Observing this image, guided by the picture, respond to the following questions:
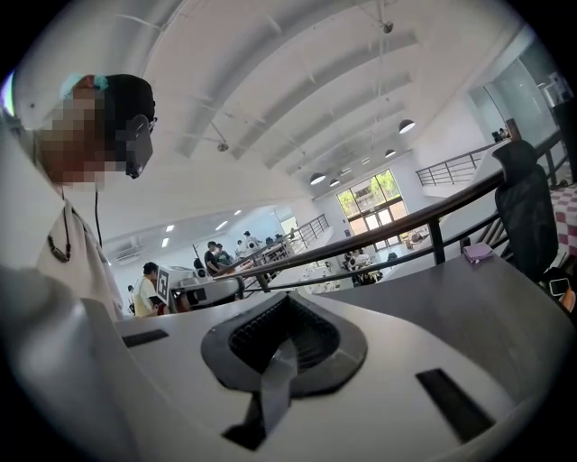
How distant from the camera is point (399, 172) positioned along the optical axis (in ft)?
18.468

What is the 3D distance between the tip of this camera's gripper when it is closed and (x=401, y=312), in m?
0.610

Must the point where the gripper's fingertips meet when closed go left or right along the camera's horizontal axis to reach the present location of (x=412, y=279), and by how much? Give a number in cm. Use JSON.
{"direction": "right", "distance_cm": 61.8}

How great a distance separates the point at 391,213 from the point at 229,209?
25.721 ft

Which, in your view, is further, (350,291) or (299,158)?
(299,158)

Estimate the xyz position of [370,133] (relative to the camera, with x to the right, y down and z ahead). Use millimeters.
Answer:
(3379, -3865, 4549)

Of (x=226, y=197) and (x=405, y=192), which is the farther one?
(x=405, y=192)

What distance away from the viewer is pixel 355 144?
207.66 inches

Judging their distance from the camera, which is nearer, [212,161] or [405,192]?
[212,161]

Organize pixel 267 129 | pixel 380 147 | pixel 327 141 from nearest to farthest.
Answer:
pixel 267 129 < pixel 327 141 < pixel 380 147

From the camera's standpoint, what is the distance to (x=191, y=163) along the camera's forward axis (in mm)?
2528

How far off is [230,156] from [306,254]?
12.432ft

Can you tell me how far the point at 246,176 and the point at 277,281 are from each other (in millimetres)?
3141

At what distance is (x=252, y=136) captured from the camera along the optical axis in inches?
122.86

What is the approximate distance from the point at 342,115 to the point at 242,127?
2860 millimetres

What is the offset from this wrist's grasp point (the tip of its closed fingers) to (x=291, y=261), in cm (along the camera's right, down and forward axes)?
(2.0, 21.6, 90.7)

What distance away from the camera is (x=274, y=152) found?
14.554 feet

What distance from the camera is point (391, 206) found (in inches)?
252.99

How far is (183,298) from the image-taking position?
0.186 m

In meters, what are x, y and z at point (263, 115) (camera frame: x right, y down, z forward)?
(-0.605, -2.540, 2.629)

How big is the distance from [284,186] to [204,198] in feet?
11.228

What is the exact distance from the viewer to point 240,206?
3384mm

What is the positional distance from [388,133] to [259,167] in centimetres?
597.6

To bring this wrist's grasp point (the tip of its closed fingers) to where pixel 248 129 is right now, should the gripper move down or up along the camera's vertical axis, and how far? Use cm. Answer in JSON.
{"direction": "up", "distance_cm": 239.3}

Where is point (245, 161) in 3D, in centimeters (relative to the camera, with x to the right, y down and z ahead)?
(-139.0, -200.8, 395.6)

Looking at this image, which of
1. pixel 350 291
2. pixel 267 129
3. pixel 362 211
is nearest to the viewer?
pixel 350 291

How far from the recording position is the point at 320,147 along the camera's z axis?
4.985m
